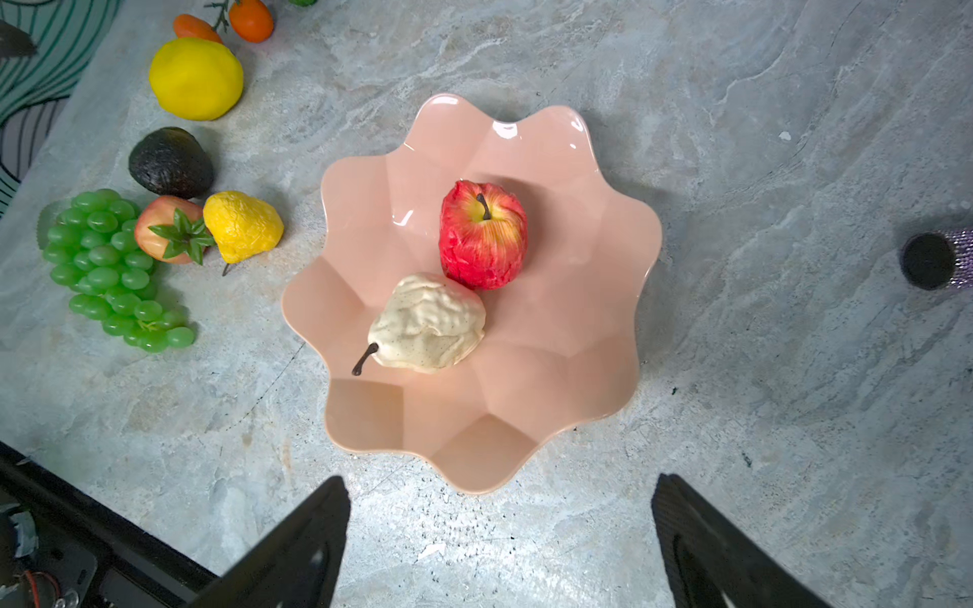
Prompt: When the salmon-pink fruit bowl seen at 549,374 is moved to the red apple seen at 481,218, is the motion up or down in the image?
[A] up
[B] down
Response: A

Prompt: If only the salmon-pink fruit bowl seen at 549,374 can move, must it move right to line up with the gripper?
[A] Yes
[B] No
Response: B

